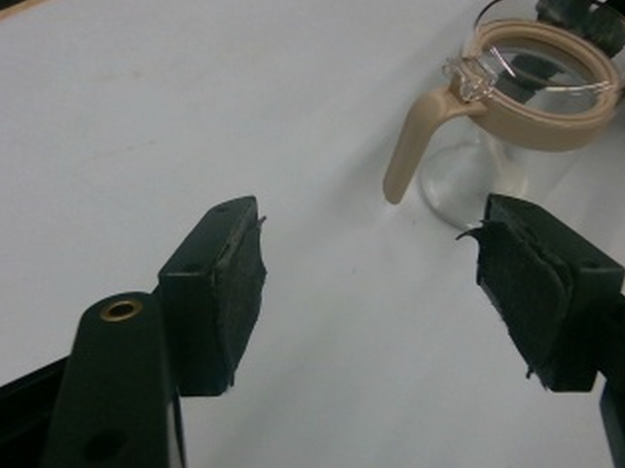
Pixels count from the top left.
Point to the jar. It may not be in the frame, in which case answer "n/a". column 534, row 106
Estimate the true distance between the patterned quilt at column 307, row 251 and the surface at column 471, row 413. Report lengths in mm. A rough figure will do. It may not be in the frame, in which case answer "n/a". n/a
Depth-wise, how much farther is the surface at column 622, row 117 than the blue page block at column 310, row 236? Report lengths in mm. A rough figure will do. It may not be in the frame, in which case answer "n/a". n/a
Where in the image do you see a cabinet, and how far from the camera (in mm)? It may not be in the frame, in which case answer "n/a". n/a
